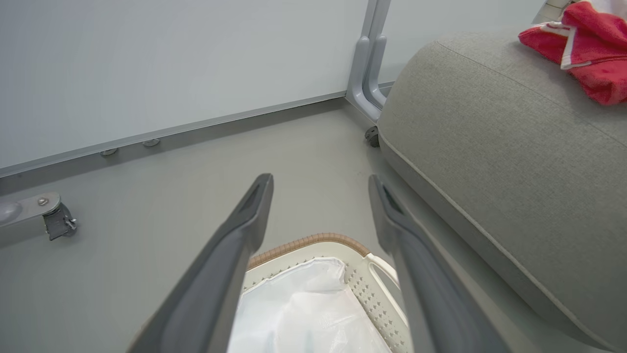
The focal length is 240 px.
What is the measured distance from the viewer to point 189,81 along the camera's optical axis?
49.5 cm

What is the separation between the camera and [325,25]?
1.876 feet

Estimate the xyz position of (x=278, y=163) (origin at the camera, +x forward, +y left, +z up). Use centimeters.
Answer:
(61.4, 9.0, 1.1)

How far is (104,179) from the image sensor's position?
0.52 metres

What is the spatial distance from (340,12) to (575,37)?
443 millimetres

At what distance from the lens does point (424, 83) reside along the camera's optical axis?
0.43 meters

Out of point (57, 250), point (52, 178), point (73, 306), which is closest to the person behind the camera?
point (73, 306)

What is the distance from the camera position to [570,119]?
0.953ft

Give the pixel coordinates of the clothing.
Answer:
[588,49]

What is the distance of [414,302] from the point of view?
0.210 feet

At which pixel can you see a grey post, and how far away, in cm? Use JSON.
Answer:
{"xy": [367, 73], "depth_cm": 74.9}

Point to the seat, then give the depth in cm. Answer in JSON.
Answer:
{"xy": [490, 147], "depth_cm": 35.7}

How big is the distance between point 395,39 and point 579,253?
67.2 centimetres

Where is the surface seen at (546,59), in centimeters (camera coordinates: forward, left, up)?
(33.6, -34.4, 16.2)

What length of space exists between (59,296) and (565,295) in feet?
2.56

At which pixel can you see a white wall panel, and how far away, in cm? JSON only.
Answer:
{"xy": [171, 64], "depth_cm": 45.6}

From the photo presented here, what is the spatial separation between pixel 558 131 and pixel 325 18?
496 millimetres

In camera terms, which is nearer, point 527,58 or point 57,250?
point 527,58

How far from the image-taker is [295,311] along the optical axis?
35.3cm

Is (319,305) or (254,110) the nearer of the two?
(319,305)

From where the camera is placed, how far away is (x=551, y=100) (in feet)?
1.00
